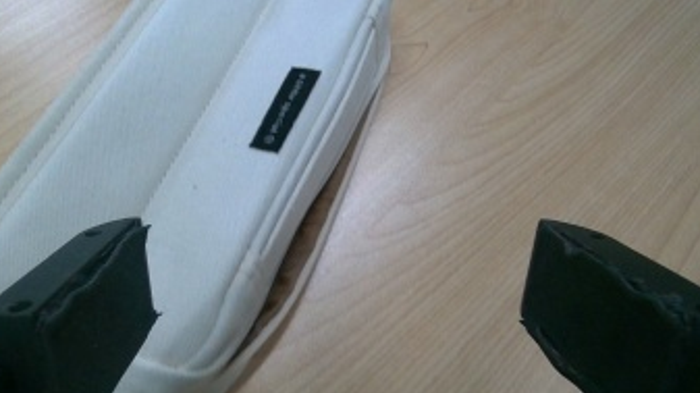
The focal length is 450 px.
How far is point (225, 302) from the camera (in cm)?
13.7
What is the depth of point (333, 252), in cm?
19.3
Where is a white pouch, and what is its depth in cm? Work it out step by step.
Location: (192, 138)
Edge pixels: (68, 88), (283, 252)
Size in the image = sqrt((283 - 68)**2 + (252 - 88)**2) = 270 px
Actual size ~ 9.6 cm
Distance = focal length * actual size / size in the image = 450 * 9.6 / 270 = 16.0 cm
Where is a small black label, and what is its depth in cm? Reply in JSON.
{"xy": [298, 84], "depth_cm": 16.8}
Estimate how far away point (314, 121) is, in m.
0.164
